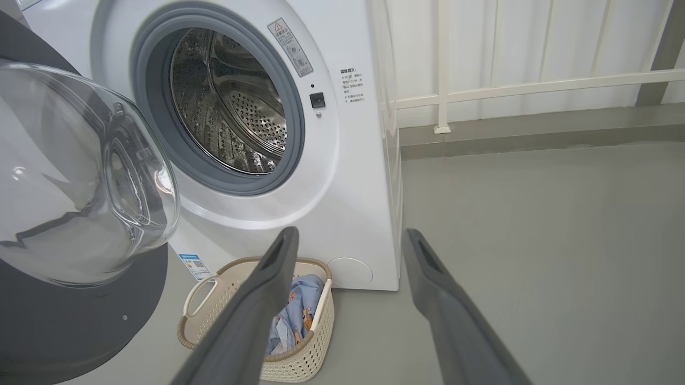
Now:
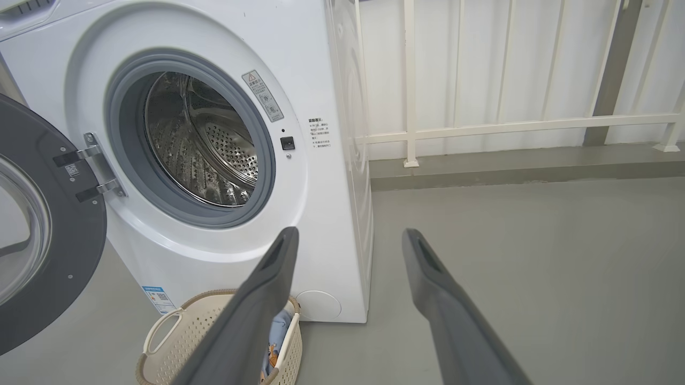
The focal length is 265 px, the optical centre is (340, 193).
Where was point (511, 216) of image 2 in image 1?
[554, 183]
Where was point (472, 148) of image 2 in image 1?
[509, 112]
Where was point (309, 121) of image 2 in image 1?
[341, 72]
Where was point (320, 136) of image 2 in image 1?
[353, 89]
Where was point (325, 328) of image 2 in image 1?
[357, 295]
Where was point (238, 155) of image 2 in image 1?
[264, 124]
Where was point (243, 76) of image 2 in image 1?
[269, 26]
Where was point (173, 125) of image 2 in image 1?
[198, 94]
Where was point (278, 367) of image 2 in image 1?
[313, 329]
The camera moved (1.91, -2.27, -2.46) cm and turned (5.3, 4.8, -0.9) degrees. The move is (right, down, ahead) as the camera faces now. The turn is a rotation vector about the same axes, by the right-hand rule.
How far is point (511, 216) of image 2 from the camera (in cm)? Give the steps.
In image 1: (554, 183)
Lens distortion: small
Corrected for the turn = (554, 183) rotated by (-5.3, -4.8, 0.9) degrees = (520, 210)
Disparity in x = 520 - 511 = 9 px, too small to triangulate
Depth by eye ≈ 93.1 cm
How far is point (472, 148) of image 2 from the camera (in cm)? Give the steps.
In image 1: (509, 112)
Lens distortion: small
Corrected for the turn = (509, 112) rotated by (-5.3, -4.8, 0.9) degrees = (477, 144)
Disparity in x = 477 - 472 = 5 px, too small to triangulate
Depth by eye ≈ 130.5 cm
